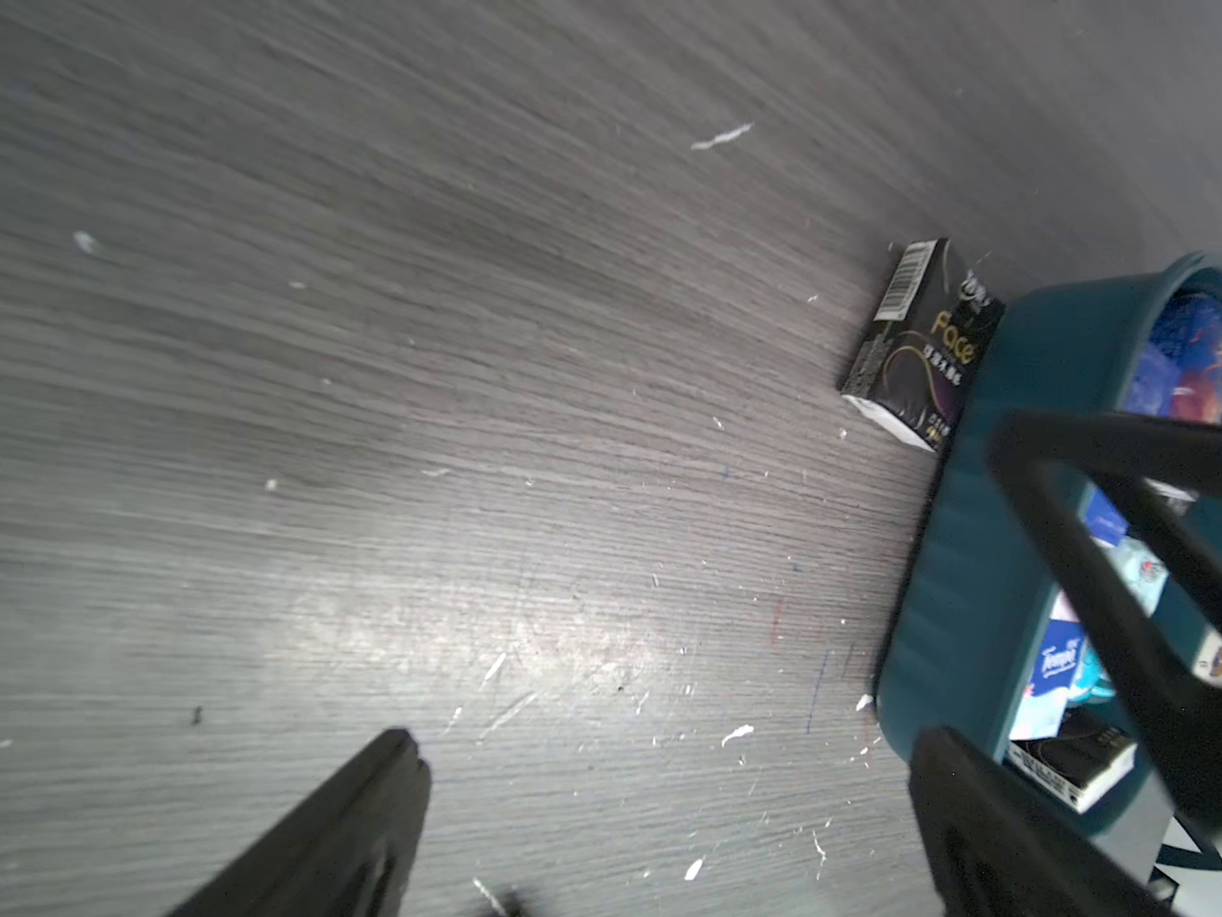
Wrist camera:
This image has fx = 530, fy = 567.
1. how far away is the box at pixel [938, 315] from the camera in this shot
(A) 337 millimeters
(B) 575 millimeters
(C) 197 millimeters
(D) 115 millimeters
C
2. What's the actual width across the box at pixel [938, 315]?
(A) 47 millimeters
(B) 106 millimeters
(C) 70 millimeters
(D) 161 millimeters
A
